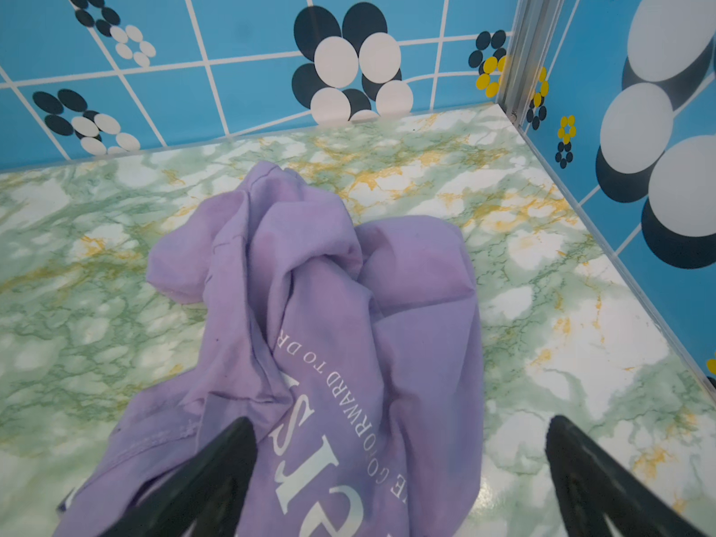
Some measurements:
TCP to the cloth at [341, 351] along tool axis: 86 mm
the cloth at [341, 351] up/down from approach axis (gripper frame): Down by 48 mm
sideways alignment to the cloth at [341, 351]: Left by 35 mm
